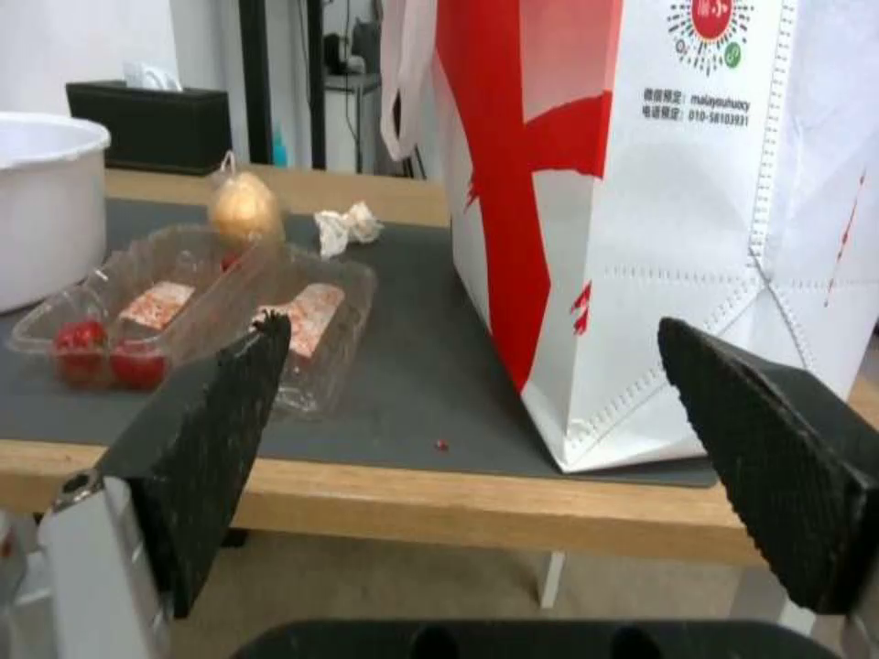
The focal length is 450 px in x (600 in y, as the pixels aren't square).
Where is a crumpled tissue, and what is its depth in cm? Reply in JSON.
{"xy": [345, 226], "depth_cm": 53.1}
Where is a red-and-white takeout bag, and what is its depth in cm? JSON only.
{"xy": [660, 210], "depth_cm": 23.0}
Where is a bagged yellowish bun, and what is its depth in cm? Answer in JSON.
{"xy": [244, 210], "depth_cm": 48.9}
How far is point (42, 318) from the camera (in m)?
0.307
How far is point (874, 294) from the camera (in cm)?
26.4
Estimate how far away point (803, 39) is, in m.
0.212
